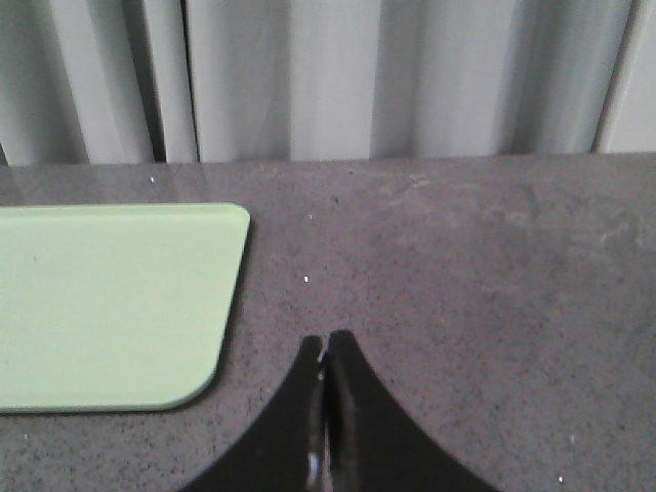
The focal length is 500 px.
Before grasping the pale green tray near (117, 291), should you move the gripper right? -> no
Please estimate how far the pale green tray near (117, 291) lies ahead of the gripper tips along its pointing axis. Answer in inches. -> about 11.9 inches
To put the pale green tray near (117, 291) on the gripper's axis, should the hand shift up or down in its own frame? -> down
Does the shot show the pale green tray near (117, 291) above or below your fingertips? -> above
